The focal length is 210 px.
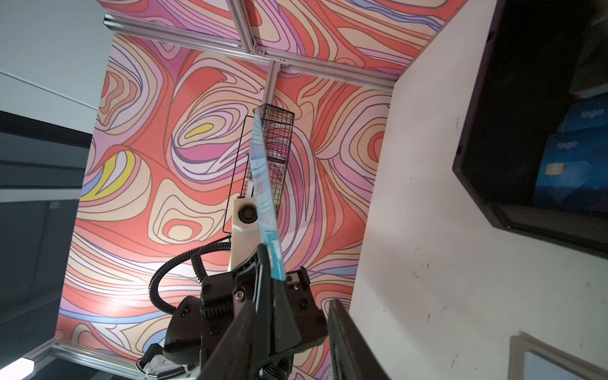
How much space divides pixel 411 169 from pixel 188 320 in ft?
1.419

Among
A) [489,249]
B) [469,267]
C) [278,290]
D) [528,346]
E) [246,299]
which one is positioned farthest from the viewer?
[469,267]

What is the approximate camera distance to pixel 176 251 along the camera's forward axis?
0.677 meters

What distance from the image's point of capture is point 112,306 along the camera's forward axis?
2.215ft

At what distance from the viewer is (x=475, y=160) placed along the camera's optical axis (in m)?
0.190

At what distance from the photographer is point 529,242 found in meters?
0.202

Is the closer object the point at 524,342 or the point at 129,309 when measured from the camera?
the point at 524,342

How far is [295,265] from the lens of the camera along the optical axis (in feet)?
2.298

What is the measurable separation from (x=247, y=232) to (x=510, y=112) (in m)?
0.251

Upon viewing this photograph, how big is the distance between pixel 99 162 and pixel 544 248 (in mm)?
996

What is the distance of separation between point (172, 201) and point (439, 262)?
0.717 metres

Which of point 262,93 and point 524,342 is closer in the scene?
point 524,342

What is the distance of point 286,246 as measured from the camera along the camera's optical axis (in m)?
0.698

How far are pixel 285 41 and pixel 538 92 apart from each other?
1.919 feet

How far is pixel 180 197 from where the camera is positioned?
670mm

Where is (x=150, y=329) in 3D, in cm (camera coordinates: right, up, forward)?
(-51.4, -43.6, 68.3)

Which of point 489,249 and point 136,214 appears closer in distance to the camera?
point 489,249

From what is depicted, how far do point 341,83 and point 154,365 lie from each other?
30.58 inches

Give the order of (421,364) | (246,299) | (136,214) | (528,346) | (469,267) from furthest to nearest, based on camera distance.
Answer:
1. (136,214)
2. (421,364)
3. (469,267)
4. (528,346)
5. (246,299)

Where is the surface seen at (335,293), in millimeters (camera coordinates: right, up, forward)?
(98, -314, 701)

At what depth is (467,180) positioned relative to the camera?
0.192 meters

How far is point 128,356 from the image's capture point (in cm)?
68.3

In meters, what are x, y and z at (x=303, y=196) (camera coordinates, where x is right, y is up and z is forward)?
(-0.006, -0.019, 0.696)
